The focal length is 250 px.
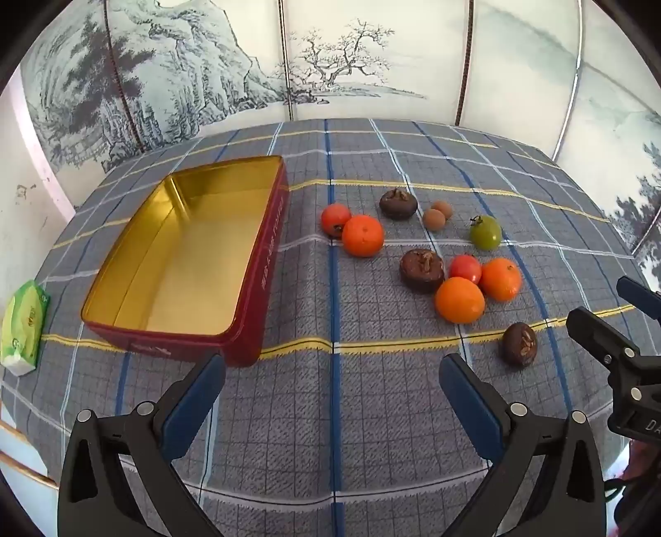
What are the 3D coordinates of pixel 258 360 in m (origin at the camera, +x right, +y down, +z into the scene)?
(-0.054, 0.060, 0.177)

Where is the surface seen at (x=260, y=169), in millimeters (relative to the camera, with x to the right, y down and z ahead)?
(-90, -139, 291)

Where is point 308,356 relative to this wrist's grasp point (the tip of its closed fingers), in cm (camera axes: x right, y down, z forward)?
(-1.5, 1.7, 3.4)

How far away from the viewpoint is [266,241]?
202 mm

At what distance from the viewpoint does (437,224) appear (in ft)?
0.81

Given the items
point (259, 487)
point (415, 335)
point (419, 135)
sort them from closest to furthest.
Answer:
1. point (259, 487)
2. point (415, 335)
3. point (419, 135)

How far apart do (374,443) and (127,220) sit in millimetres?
447

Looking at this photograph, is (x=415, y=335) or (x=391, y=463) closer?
(x=391, y=463)

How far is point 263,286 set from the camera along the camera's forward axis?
0.641 ft

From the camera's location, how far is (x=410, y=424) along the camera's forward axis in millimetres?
145

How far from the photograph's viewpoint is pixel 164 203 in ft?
0.91

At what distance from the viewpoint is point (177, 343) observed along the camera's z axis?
0.462ft

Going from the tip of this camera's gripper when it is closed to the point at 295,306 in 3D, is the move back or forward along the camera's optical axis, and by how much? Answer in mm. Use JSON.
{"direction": "forward", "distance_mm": 66}

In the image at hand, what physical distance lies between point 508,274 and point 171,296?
0.31m

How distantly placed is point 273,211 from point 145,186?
0.36m

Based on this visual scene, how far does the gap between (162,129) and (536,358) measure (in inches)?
37.07

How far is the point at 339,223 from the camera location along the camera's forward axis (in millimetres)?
234

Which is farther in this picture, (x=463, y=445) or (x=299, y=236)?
(x=299, y=236)

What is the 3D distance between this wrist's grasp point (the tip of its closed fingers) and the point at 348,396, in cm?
5.6

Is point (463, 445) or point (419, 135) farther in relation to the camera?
point (419, 135)

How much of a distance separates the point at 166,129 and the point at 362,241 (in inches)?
29.15

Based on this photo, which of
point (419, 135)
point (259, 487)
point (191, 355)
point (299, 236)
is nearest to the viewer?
point (259, 487)

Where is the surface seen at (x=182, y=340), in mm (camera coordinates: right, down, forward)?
(-95, 39, 139)

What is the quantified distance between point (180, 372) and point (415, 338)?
19.1cm

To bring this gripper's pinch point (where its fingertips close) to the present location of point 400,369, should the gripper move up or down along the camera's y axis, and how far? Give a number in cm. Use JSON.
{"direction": "down", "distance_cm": 3.0}

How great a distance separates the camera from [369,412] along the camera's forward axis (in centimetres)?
15.3

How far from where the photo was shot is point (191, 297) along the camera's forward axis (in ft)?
0.70
